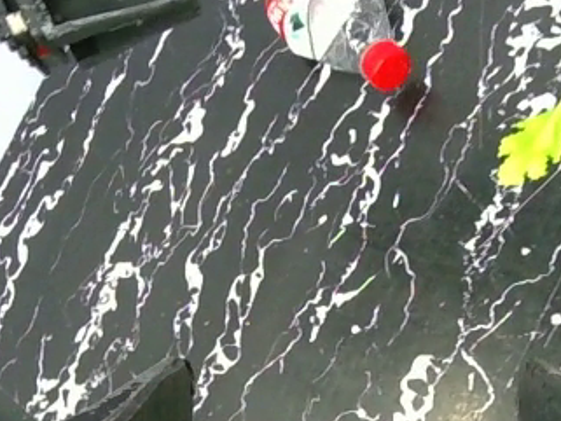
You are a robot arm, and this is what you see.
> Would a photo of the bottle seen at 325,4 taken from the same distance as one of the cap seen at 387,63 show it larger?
yes
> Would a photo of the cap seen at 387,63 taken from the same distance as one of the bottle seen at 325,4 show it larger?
no
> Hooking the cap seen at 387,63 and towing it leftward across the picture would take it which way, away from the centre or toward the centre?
toward the centre
